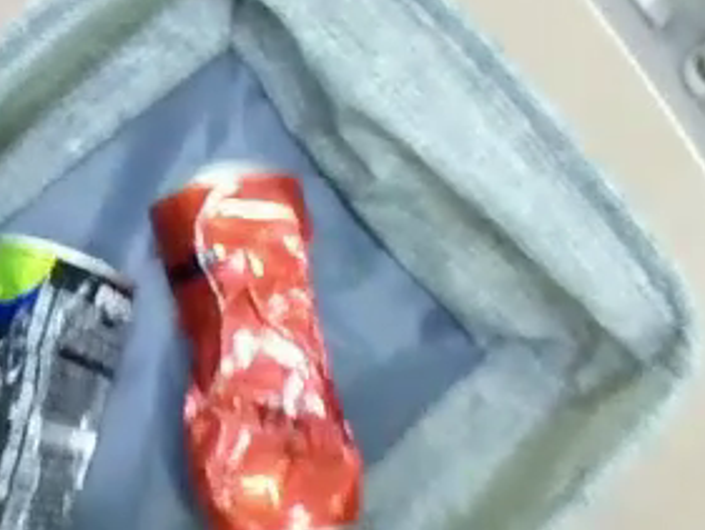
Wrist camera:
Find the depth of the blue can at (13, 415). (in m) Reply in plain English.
Around 0.254 metres.

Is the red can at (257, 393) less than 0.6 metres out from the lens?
Yes

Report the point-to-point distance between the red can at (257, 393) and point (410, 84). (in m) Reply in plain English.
roughly 0.110 metres

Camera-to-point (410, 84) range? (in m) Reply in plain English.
I'd say 0.289 metres.

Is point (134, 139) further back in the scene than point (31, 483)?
Yes

